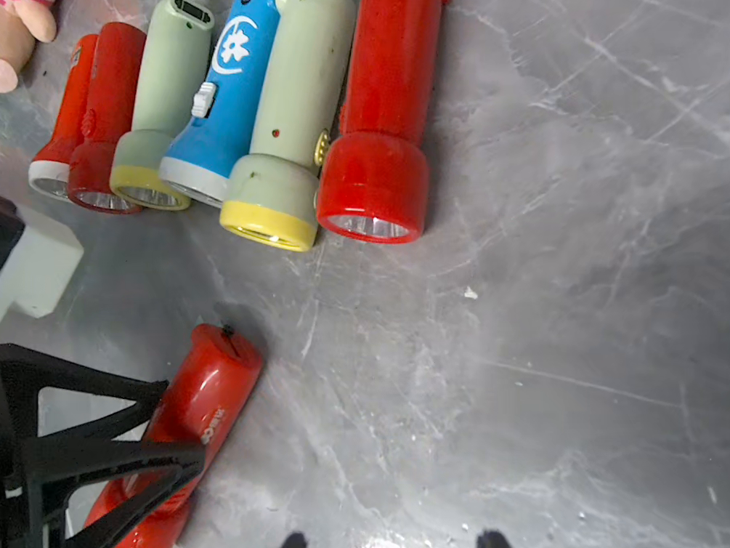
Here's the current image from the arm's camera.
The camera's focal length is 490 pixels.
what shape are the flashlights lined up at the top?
they're long cylinders that widen into a round head at one end.

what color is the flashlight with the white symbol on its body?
bright blue

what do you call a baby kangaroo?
a joey

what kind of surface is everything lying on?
it's a smooth grey surface with pale marble-like veins.

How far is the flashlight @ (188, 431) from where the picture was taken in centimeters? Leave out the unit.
24.4

